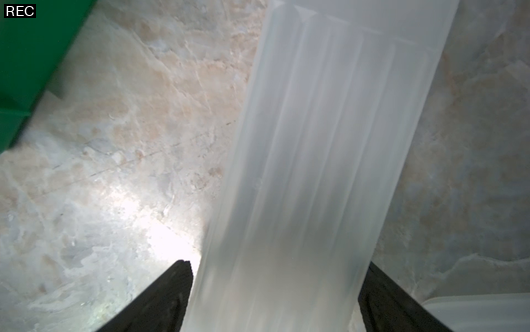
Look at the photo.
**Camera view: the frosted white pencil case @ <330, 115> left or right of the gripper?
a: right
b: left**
a: right

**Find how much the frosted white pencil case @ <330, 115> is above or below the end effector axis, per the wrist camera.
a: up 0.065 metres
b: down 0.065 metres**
a: up 0.065 metres

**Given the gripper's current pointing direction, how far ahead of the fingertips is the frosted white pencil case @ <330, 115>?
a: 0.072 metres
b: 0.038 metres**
b: 0.038 metres

